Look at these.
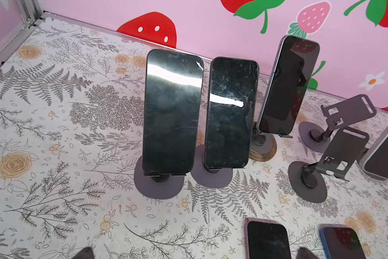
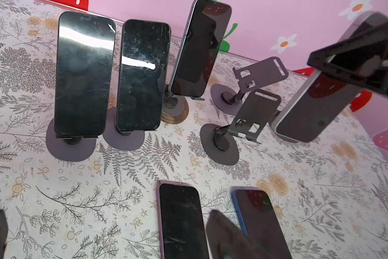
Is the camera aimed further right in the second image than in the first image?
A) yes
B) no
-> A
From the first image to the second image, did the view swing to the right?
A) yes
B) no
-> A
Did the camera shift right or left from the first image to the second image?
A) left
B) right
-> B
